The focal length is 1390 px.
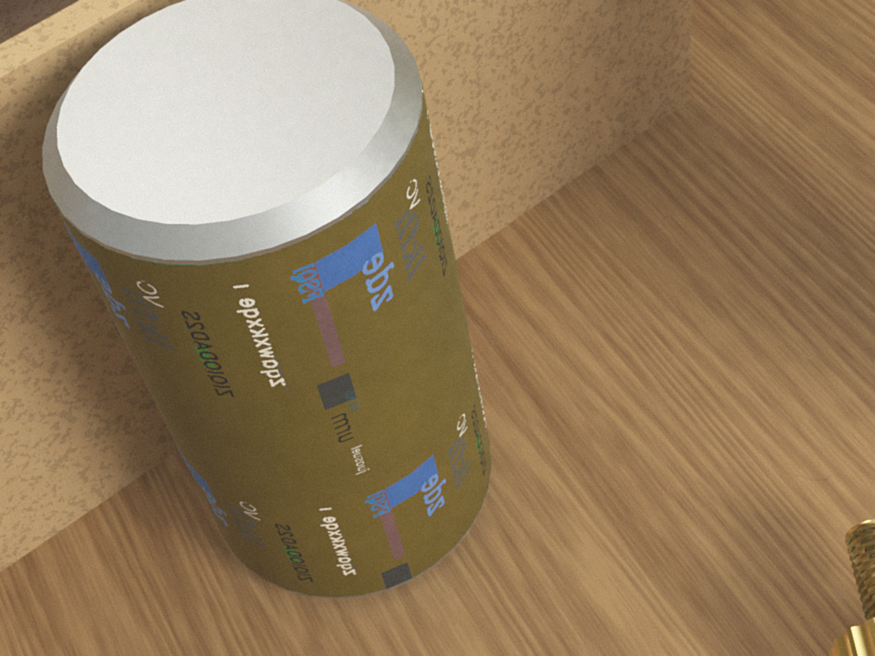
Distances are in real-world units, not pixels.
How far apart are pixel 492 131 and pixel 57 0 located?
0.187m

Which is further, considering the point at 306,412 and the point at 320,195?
the point at 306,412

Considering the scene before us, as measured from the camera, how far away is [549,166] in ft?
1.213

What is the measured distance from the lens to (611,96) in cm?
36.8

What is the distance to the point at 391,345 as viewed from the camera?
248 millimetres

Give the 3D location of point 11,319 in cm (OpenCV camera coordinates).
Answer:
(-8.7, -0.2, 28.3)

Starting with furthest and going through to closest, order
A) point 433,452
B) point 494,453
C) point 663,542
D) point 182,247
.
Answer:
point 494,453 → point 663,542 → point 433,452 → point 182,247

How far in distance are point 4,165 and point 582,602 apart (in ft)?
0.492

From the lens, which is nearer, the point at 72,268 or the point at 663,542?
the point at 72,268

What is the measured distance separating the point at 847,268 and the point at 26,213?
0.199 meters

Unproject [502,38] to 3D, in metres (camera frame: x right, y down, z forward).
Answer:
(0.015, -0.068, 0.328)

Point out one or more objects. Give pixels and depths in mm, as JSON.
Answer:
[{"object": "can", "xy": [284, 280], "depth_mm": 223}]

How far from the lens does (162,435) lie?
334 mm

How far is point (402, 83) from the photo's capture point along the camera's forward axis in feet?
0.761

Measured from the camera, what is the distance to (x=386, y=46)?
23.7 cm

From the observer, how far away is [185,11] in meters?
0.250

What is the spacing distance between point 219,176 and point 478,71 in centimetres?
12.1

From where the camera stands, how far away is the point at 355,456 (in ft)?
0.868
